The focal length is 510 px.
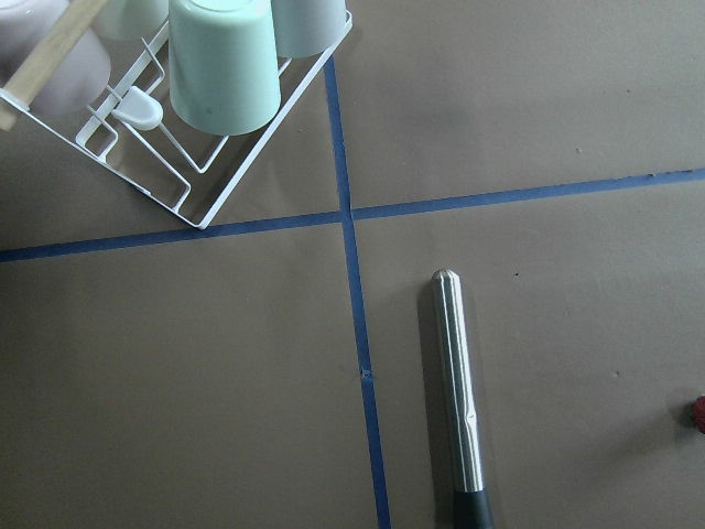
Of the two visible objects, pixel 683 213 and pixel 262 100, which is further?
pixel 683 213

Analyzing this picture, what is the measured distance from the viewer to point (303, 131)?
17.35 inches

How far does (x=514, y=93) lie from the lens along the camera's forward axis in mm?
445

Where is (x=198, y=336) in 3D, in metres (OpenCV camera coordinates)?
(-0.127, 0.057, 0.422)

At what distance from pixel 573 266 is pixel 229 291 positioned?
0.288 m

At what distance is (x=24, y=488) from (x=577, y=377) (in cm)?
45.6

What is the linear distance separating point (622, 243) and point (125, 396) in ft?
1.416

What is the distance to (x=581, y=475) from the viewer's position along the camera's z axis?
412 millimetres

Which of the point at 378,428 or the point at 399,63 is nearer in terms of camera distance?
the point at 378,428

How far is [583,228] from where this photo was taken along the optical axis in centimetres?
43.3

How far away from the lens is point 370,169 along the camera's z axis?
43.8 cm

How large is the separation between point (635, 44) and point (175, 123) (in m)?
0.408

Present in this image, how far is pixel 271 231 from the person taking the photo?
0.431m

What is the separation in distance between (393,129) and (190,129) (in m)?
0.174

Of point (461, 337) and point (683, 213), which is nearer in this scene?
point (461, 337)

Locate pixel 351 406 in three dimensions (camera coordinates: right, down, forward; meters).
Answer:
(-0.001, 0.113, 0.417)

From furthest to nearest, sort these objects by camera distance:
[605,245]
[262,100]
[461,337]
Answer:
[605,245], [461,337], [262,100]

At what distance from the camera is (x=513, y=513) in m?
0.408

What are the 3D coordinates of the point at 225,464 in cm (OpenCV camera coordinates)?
(-10.3, 15.8, 41.1)

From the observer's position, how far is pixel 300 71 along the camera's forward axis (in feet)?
1.459

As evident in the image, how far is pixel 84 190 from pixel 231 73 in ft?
0.673

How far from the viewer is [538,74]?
0.447 metres

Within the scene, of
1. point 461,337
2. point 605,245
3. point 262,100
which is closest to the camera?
point 262,100
